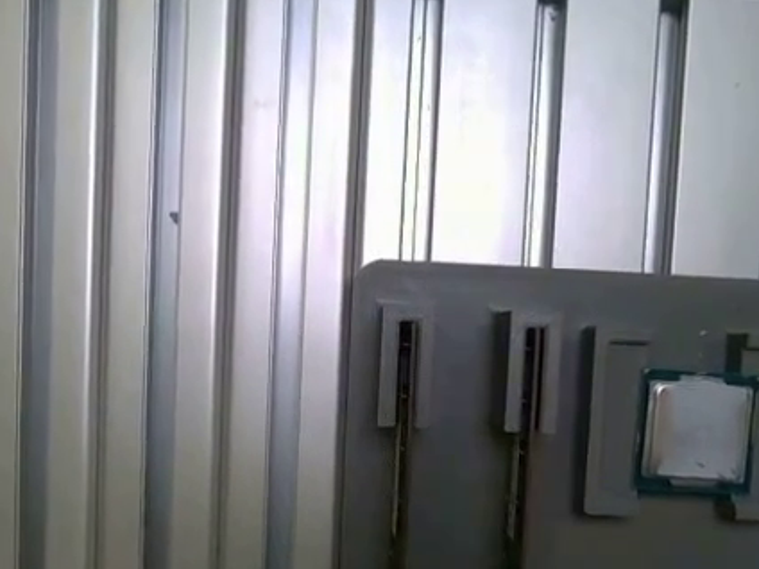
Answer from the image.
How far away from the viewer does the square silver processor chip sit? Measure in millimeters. 210
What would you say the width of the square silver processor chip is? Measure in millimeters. 32
